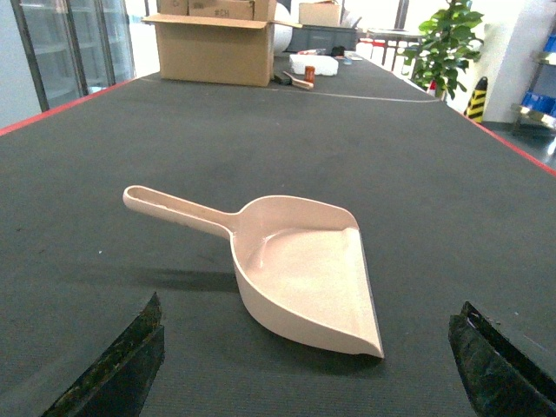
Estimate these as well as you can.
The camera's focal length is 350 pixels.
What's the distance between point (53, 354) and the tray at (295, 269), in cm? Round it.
Around 26 cm, point to point.
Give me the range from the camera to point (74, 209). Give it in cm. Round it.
Around 52 cm.
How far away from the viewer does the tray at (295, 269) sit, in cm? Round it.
43 cm, roughly.
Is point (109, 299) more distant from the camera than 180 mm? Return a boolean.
True
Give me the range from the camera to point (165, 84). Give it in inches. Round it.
It's 55 in away.
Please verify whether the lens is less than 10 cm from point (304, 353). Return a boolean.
False
